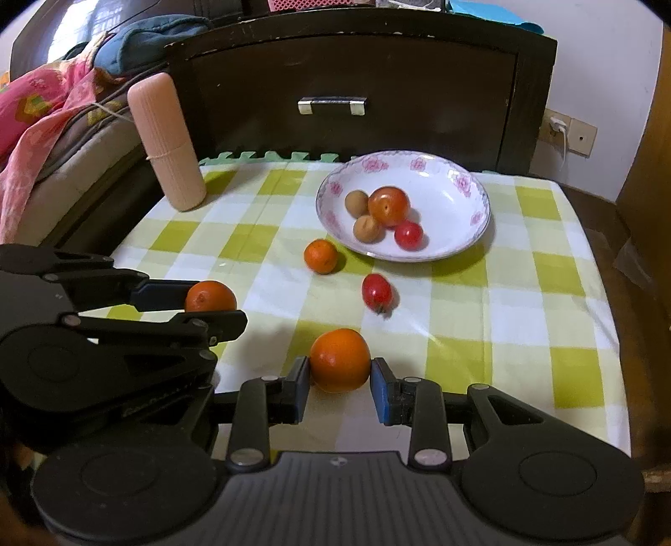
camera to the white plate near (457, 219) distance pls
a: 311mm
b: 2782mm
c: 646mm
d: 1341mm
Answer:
a
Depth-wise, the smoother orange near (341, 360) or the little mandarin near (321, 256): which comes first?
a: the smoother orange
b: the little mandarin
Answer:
a
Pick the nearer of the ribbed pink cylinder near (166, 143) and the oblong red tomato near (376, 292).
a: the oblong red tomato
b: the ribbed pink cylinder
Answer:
a
